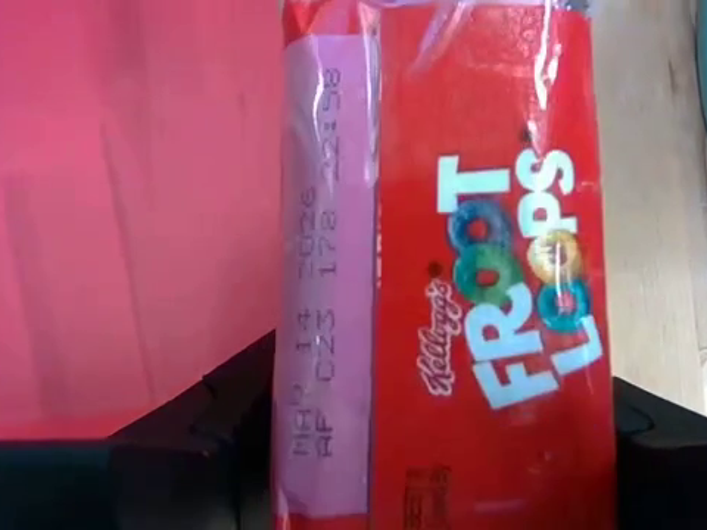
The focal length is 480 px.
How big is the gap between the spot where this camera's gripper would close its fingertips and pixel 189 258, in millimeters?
112

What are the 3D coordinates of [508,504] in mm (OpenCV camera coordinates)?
(17, 26, 52)

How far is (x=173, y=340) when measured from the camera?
191 mm

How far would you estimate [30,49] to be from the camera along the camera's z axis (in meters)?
0.18

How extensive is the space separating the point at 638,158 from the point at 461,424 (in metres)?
0.17

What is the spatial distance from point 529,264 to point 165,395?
176 mm

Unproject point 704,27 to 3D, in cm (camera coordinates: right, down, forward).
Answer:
(13.0, -8.8, 17.5)

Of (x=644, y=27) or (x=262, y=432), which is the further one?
(x=644, y=27)

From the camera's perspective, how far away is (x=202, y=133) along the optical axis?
0.19 meters

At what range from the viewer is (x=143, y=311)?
191mm

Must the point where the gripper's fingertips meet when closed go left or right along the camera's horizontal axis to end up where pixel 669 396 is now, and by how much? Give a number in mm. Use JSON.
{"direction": "right", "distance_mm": 116}

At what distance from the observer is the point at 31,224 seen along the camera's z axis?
0.621ft

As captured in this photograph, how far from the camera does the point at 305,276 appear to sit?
56 mm

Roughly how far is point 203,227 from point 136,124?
1.88 inches

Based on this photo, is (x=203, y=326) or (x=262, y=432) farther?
(x=203, y=326)

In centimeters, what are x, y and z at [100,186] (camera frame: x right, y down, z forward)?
(-9.9, -3.1, 18.8)

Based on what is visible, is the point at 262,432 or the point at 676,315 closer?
the point at 262,432

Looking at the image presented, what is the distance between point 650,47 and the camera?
182 millimetres

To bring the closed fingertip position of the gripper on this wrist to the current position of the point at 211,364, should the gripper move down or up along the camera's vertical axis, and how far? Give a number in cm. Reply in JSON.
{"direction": "down", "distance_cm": 2.2}

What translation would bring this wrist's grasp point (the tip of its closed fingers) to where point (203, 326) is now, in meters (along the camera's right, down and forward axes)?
(-0.070, 0.006, 0.081)

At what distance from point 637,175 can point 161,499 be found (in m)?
0.20

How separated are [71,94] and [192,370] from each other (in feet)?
0.39

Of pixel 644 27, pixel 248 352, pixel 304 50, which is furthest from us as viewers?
pixel 644 27

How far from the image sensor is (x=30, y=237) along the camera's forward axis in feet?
0.62

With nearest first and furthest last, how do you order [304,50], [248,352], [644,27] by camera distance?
[304,50], [248,352], [644,27]

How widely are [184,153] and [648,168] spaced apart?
181mm

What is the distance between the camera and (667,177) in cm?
18.5
